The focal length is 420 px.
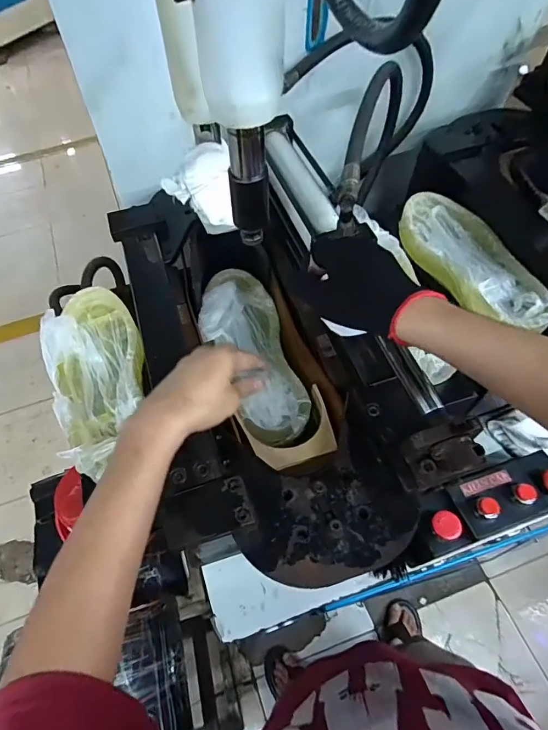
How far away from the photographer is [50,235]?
7.396 feet

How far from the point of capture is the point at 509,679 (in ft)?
4.05

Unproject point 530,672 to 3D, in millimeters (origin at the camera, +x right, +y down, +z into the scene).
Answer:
(736, 891, 1242)

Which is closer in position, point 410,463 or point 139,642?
point 410,463

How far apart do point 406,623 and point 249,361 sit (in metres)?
1.22

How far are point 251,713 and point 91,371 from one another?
117.6 cm

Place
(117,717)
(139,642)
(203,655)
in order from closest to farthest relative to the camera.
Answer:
(117,717) < (139,642) < (203,655)

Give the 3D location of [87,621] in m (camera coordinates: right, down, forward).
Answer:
(-0.124, 0.171, 0.265)

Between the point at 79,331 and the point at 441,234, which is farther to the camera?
the point at 441,234

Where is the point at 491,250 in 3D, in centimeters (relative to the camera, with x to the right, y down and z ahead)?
(33.0, -17.4, 66.3)

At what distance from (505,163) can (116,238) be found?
0.66 m

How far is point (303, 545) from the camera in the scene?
15.76 inches

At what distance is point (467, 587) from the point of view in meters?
1.35

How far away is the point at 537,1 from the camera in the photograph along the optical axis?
0.77 m

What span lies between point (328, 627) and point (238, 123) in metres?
1.39

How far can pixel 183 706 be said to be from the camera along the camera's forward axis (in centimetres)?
64.1

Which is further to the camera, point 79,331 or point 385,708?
point 79,331

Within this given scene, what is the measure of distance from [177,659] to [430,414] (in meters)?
0.60

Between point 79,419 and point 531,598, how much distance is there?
1.49 meters

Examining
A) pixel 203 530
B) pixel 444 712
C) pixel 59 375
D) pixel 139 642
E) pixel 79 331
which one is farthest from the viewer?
pixel 139 642

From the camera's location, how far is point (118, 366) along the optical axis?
55.9 centimetres

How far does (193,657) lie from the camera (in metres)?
0.94

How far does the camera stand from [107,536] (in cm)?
28.8
